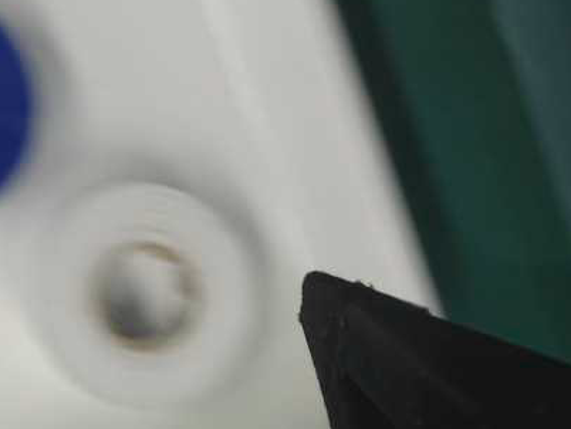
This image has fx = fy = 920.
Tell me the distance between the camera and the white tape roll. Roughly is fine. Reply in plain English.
It's about 0.31 meters away.
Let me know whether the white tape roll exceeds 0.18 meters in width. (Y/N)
N
